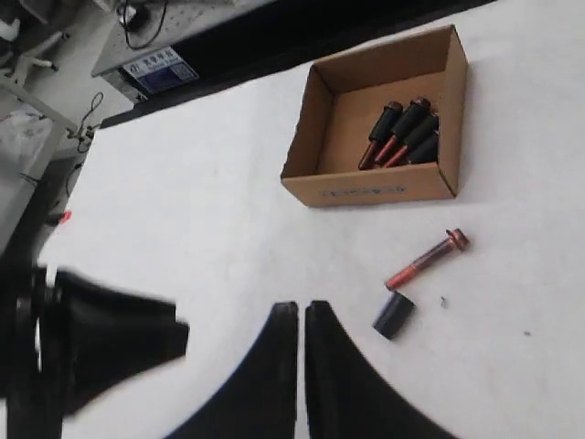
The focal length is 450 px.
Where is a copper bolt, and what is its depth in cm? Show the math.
Location: (458, 240)
Edges: (397, 288), (463, 233)
Apparent size = sqrt((463 - 397)**2 + (288 - 233)**2) = 86 px
Physical size ~ 6.5 cm
Distance = focal length * physical size / apparent size = 450 * 6.5 / 86 = 34.0 cm
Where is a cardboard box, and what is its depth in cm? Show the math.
Location: (350, 86)
Edges: (299, 120), (462, 112)
Apparent size = sqrt((462 - 299)**2 + (120 - 112)**2) = 163 px
Physical size ~ 15.3 cm
Distance = focal length * physical size / apparent size = 450 * 15.3 / 163 = 42.2 cm
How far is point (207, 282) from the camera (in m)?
0.450
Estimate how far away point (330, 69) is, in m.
0.458
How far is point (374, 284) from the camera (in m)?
0.358
